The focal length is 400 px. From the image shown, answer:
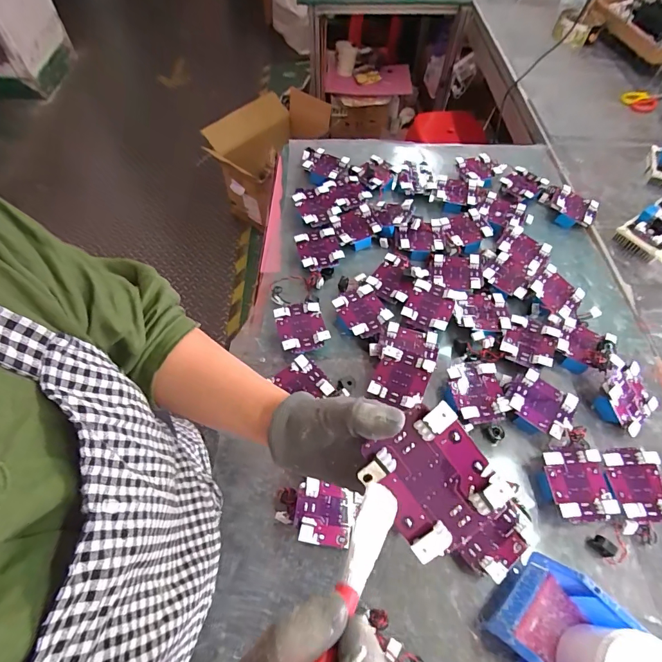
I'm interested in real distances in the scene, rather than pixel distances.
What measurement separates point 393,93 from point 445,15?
0.443m

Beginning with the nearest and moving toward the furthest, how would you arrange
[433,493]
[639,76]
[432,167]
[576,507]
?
1. [433,493]
2. [576,507]
3. [432,167]
4. [639,76]

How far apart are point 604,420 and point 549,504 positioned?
0.174m

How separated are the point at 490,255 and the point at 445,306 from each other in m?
0.176

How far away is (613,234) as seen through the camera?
2.866ft

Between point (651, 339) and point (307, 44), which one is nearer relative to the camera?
point (651, 339)

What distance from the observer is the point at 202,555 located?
1.082 ft

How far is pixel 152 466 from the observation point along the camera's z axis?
274 mm

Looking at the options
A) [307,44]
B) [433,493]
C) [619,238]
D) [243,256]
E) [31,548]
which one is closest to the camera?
[31,548]

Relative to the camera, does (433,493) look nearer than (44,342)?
No

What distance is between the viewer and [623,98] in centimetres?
115.0

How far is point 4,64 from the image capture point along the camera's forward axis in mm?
1956

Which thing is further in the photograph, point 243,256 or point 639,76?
point 243,256

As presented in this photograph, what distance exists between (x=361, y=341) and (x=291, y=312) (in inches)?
5.34

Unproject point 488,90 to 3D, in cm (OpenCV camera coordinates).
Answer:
(65.1, -99.4, 164.4)

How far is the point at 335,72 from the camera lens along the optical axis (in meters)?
1.962

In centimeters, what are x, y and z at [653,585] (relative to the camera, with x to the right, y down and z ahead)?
(42.6, 33.6, 52.4)

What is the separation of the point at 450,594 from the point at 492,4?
1.920 m

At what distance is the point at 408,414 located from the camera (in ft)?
0.933

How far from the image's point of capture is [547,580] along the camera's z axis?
0.484 metres

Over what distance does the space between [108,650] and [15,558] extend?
0.074 metres

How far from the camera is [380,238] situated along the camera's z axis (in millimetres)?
821

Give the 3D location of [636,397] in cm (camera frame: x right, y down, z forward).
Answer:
(48.4, 10.5, 62.8)
